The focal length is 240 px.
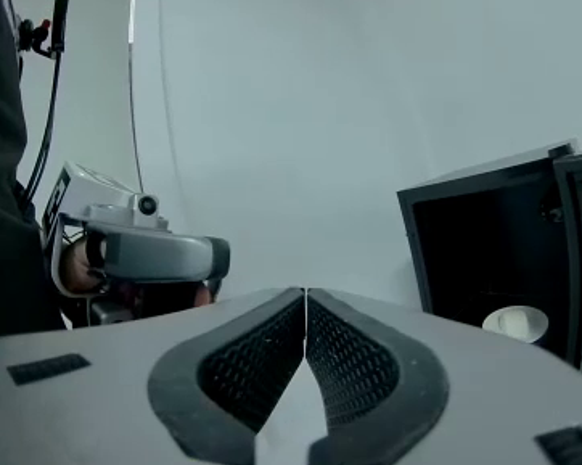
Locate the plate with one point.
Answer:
[513, 324]

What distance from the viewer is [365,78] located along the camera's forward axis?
3.124ft

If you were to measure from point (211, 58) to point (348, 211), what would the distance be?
0.745 meters

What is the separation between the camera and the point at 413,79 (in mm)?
832

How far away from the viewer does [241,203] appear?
2.383 ft

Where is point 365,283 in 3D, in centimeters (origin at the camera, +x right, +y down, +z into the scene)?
(28.1, 20.3, 92.0)

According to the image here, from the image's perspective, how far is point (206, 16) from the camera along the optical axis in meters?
0.657

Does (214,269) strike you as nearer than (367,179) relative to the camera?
Yes

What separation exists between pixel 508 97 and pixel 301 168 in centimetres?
77.9

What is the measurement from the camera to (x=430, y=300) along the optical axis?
1.871 feet

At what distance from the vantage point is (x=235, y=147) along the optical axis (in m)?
0.719

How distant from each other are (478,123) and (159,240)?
3.336ft

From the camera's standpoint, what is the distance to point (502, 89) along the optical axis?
1.837ft

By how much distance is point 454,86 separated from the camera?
27.62 inches

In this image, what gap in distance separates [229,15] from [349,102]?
24.47 inches

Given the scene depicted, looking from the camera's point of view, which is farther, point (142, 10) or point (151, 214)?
point (142, 10)

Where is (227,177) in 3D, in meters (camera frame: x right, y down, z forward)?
(-0.193, -0.160, 0.708)

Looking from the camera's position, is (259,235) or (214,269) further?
(259,235)
